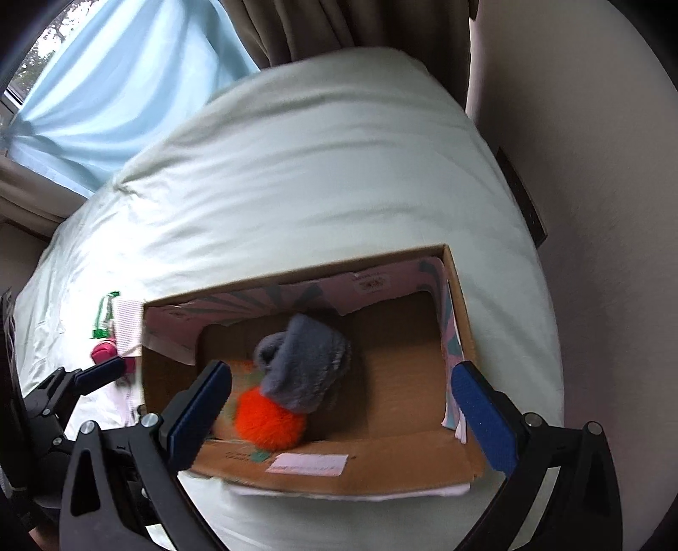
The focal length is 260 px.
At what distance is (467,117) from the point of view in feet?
0.982

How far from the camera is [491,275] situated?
0.787 ft

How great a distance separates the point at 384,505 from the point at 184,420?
24.7 cm

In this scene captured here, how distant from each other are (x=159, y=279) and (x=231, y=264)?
16.5 cm

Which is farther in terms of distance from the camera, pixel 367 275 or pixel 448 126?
pixel 448 126

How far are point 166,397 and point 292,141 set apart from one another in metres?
0.392

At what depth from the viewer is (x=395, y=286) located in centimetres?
22.1

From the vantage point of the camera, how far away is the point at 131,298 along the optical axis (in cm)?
37.2

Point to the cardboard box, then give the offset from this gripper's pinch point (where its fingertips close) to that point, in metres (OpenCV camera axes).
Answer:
(373, 470), offset (0.024, 0.097, 0.027)

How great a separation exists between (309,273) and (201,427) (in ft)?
0.439

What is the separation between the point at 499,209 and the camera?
25.6cm

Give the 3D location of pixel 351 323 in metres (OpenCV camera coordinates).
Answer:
(0.012, 0.035, 0.256)

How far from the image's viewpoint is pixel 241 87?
0.395m

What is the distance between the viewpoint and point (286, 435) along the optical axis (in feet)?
0.681

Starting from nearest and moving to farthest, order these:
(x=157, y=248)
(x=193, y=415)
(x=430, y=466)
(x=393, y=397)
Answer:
1. (x=193, y=415)
2. (x=430, y=466)
3. (x=393, y=397)
4. (x=157, y=248)

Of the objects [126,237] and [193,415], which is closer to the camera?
[193,415]

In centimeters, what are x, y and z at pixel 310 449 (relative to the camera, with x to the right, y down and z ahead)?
(-2.7, 15.2, 21.0)

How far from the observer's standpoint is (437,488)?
0.115 meters
